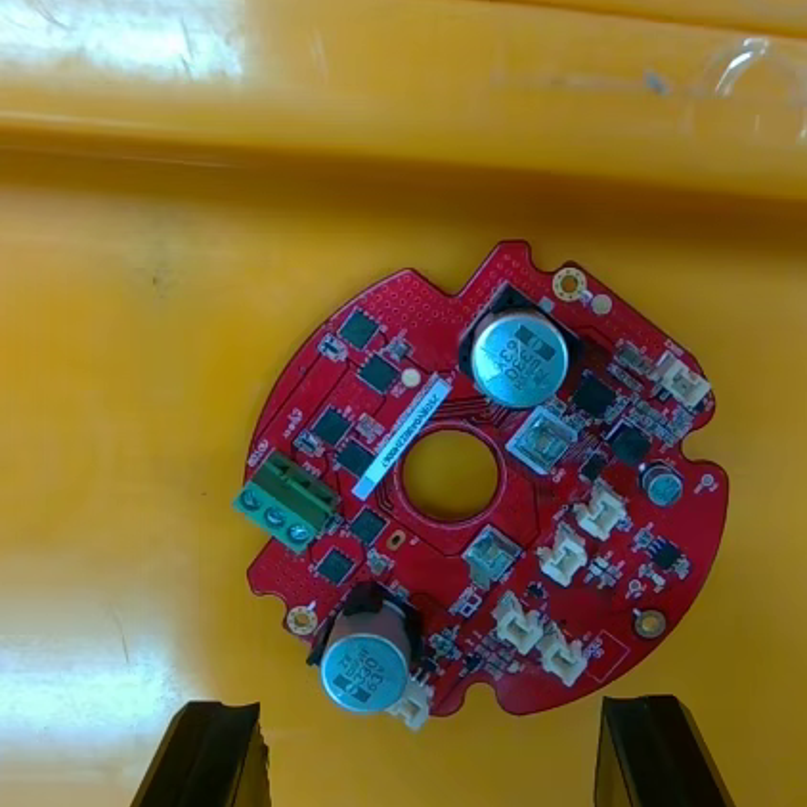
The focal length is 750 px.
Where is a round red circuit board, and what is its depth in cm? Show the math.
Position in the image: (488, 477)
Edge pixels: (395, 601), (632, 308)
Apparent size = √((632 − 395)² + (601 − 308)²) = 377 px
Physical size ≈ 7.4 cm
Depth = focal length × physical size ÷ apparent size = 750 × 7.4 ÷ 377 = 14.7 cm
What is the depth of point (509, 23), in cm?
7.0
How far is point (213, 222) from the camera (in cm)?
13.3
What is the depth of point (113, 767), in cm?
16.4
